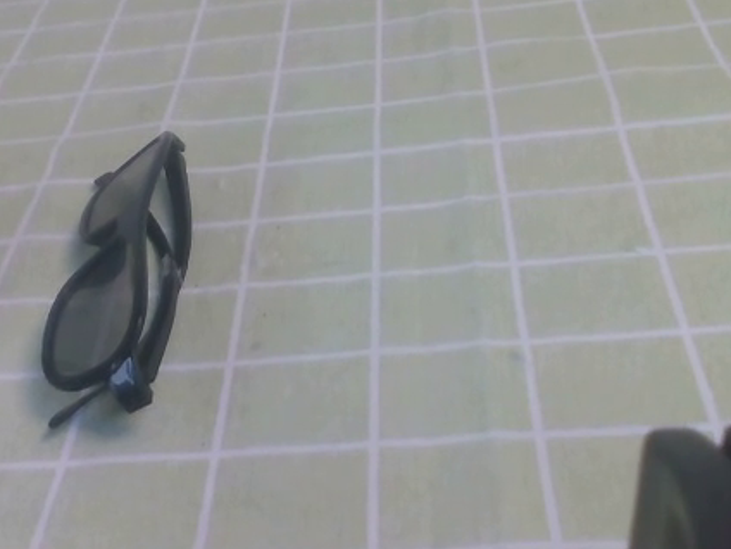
From the camera's viewpoint, the farther of the surface at 102,544 and the surface at 723,492 is the surface at 102,544.
Looking through the camera, the surface at 707,302 is about 0.346 m away.
From the viewpoint of this photo, the surface at 281,159 is 0.449 m away.
The segment joining the surface at 316,76 and the surface at 361,99 has a length of 0.034 m.
When the surface at 85,277 and the surface at 316,76 are compared by distance to the camera, the closer is the surface at 85,277.
The camera depth at the surface at 361,99 is 0.482 m.
Measured point to point, the surface at 707,302 and the surface at 723,492 are 0.260 m apart.
